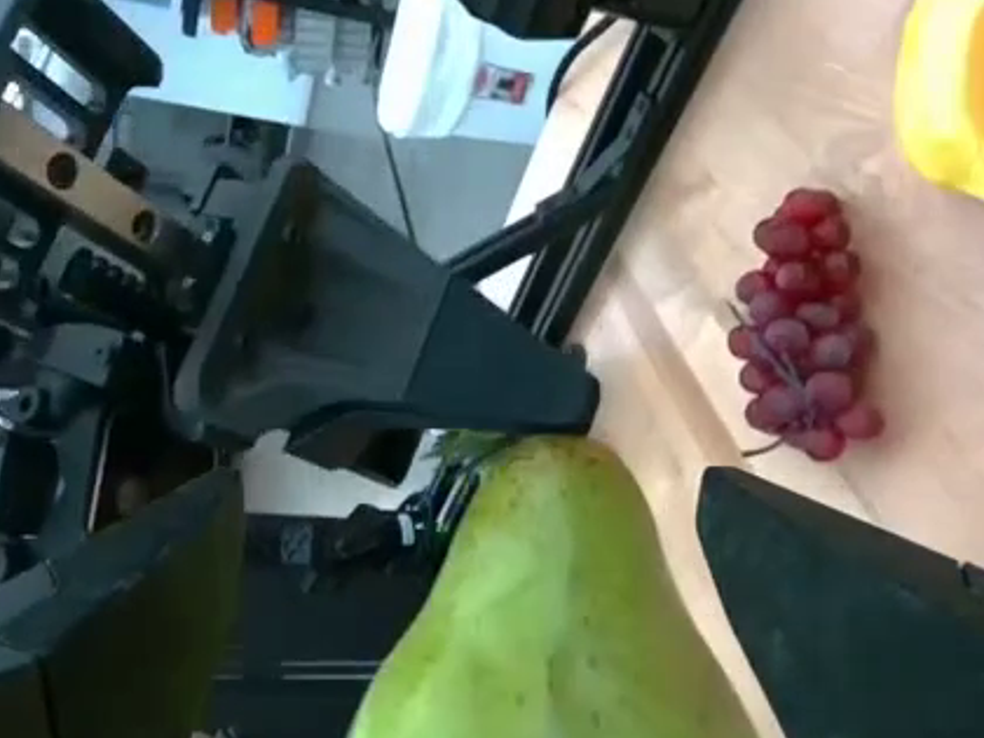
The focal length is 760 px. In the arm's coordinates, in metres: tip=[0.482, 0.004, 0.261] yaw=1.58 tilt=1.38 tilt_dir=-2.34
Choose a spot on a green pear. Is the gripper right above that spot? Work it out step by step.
Green pear: at (551, 680)
Spot straight below the gripper: right of the image
Offset right in the image ≈ -0.015 m
Offset up in the image ≈ -0.025 m
Image right, in the arm's axes = (cos(yaw), sin(yaw)) = (cos(1.58), sin(1.58)) = (-0.009, 1.000)
Image up, in the arm's axes = (-sin(yaw), cos(yaw)) = (-1.000, -0.009)
Move = offset right × image right + offset up × image up = -0.015 × (-0.009, 1.000) + (-0.025) × (-1.000, -0.009) = (0.025, -0.015) m
New position = tip + move = (0.482, 0.004) + (0.025, -0.015) = (0.507, -0.011) m
Distance to move = √(0.025² + (-0.015)²) = 0.029 m
Lined up (within 0.02 m)? 0.029 ≥ 0.02, so no
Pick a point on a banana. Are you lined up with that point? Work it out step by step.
Banana: at (943, 83)
Spot straight below the gripper: right of the image
Offset right in the image ≈ -0.062 m
Offset up in the image ≈ 0.193 m
Image right, in the arm's axes = (cos(yaw), sin(yaw)) = (cos(1.58), sin(1.58)) = (-0.009, 1.000)
Image up, in the arm's axes = (-sin(yaw), cos(yaw)) = (-1.000, -0.009)
Move = offset right × image right + offset up × image up = -0.062 × (-0.009, 1.000) + 0.193 × (-1.000, -0.009) = (-0.192, -0.064) m
New position = tip + move = (0.482, 0.004) + (-0.192, -0.064) = (0.290, -0.060) m
Distance to move = √((-0.192)² + (-0.064)²) = 0.202 m
Lined up (within 0.02 m)? 0.202 ≥ 0.02, so no
